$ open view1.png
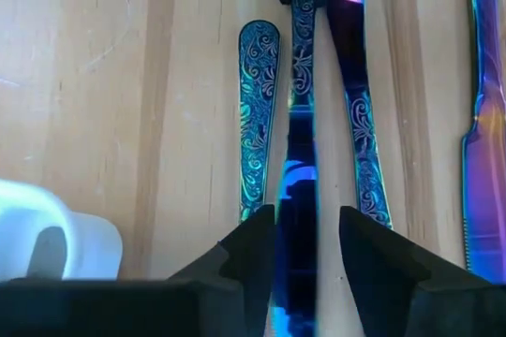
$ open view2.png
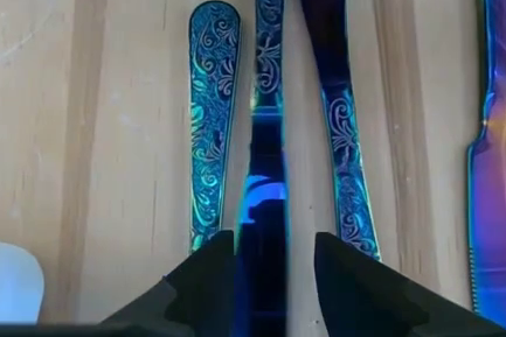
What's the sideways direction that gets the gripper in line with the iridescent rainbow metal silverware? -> right
